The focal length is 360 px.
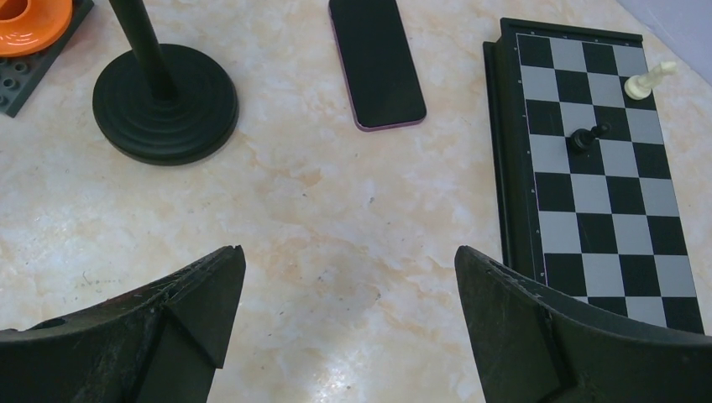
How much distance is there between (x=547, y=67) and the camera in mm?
348

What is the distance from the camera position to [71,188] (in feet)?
0.96

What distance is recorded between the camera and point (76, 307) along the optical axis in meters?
0.27

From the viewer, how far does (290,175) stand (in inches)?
12.69

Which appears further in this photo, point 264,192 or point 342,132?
point 342,132

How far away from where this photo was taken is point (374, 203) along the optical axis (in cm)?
32.8

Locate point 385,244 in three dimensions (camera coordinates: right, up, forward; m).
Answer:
(0.026, -0.036, 0.321)

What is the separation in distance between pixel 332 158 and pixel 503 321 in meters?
0.25

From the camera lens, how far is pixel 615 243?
0.31 m

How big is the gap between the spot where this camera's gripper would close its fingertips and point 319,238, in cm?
16.7

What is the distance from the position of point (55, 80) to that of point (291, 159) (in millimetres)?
214

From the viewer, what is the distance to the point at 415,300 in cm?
31.3

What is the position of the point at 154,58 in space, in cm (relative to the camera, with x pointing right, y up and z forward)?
(-14.1, 10.1, 25.0)

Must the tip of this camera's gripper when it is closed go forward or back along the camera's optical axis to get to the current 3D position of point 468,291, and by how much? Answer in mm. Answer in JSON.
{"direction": "back", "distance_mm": 18}

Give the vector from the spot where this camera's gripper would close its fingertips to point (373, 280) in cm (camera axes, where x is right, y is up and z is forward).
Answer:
(1.8, -4.5, 16.3)

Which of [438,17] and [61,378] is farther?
[438,17]

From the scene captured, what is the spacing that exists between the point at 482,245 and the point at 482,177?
66 millimetres

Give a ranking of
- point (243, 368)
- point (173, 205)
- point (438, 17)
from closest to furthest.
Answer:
point (243, 368) → point (173, 205) → point (438, 17)

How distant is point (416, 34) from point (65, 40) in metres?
0.33

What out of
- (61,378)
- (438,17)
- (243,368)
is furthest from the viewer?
(438,17)

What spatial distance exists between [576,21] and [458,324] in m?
0.37

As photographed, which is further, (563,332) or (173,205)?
(173,205)

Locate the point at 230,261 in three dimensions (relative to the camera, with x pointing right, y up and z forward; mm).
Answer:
(-46, -21, 133)

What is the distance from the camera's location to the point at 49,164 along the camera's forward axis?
0.965ft

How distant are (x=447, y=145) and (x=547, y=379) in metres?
0.30

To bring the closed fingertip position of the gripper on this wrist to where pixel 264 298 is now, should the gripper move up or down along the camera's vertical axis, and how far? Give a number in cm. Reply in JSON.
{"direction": "down", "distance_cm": 5.6}

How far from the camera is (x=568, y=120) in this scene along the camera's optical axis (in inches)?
13.25
